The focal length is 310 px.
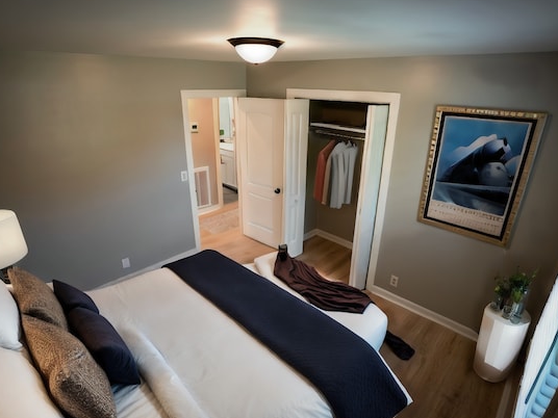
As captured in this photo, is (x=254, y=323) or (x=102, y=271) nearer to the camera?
(x=254, y=323)

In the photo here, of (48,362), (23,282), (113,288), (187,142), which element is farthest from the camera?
(187,142)

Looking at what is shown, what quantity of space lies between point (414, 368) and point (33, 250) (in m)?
3.32

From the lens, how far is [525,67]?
6.53 feet

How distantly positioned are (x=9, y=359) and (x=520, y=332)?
2.83 meters

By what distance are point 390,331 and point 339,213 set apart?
70.6 inches

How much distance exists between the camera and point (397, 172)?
9.13ft

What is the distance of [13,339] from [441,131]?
2899mm

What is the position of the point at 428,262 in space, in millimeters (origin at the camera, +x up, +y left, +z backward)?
(-491, -1369, -2804)

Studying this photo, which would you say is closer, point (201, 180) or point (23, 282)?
point (23, 282)

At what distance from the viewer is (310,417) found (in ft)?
4.75

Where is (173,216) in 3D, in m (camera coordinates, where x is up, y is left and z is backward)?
(-0.09, 1.22, -3.62)

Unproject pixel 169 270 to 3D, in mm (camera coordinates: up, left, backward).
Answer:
(-499, 883, -2521)

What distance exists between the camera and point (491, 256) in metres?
2.42

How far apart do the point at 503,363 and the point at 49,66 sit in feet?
13.5

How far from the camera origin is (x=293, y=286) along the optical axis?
236 centimetres

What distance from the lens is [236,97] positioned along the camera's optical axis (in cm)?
380

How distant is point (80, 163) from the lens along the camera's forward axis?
2820mm

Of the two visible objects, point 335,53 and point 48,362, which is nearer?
point 48,362

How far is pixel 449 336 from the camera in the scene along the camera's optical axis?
8.95 ft

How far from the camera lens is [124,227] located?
325 cm

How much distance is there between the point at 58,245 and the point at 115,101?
1413 millimetres

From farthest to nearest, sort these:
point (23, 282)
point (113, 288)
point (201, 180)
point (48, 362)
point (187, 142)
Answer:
point (201, 180) > point (187, 142) > point (113, 288) > point (23, 282) > point (48, 362)
